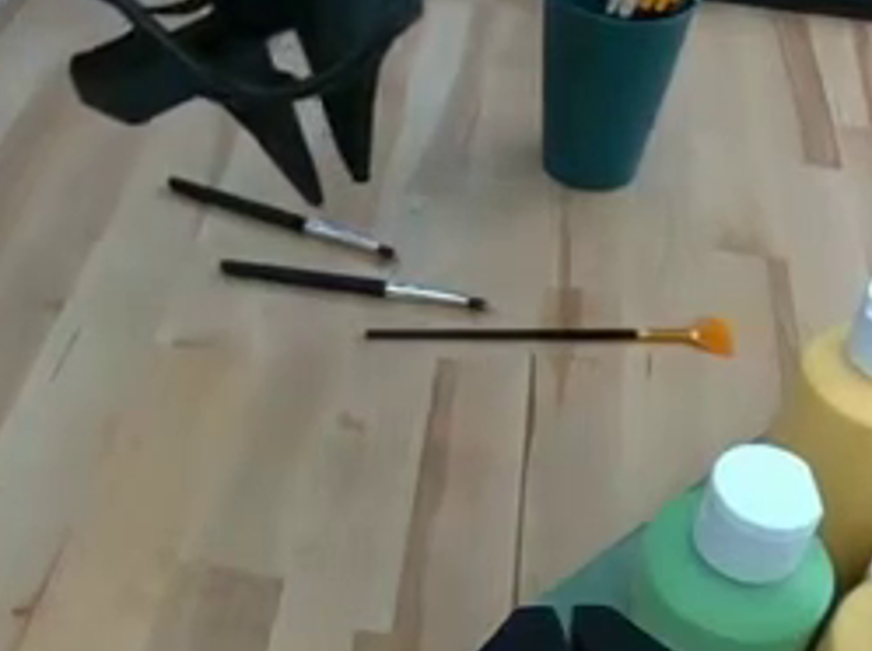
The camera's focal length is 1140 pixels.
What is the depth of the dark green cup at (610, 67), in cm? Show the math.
Real span ≈ 6.6 cm
Endpoints: (546, 69), (675, 66)
Span in the image = √((675 − 546)² + (69 − 66)²) = 129 px
Distance = focal length × real span ÷ span in the image = 1140 × 6.6 ÷ 129 = 58.3 cm
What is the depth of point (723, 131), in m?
0.69
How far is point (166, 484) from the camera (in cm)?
46.4
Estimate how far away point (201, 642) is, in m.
0.41
